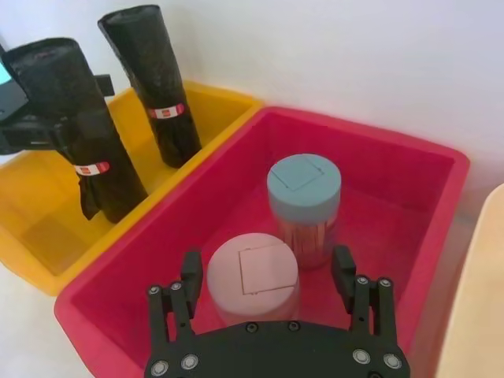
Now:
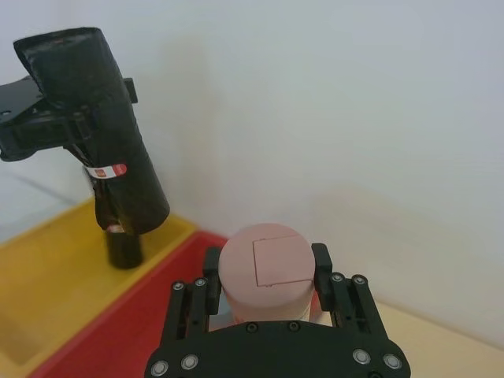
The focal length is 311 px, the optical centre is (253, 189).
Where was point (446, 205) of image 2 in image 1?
out of view
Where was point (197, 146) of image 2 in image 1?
out of view
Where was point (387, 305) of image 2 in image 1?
out of view
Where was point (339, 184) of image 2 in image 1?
out of view
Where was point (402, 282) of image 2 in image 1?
out of view
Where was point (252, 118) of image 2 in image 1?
out of view
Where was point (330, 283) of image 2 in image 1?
on the gripper
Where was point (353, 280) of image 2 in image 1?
on the gripper
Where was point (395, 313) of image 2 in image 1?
out of view
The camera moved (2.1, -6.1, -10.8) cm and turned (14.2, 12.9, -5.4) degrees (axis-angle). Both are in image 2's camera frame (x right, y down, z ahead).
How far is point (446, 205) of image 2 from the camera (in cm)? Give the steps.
Same point in image 1: out of view, so can't triangulate
Estimated depth ~ 26.4 cm
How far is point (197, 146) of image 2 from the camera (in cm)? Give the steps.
Same point in image 1: out of view, so can't triangulate
Estimated depth ~ 37.3 cm
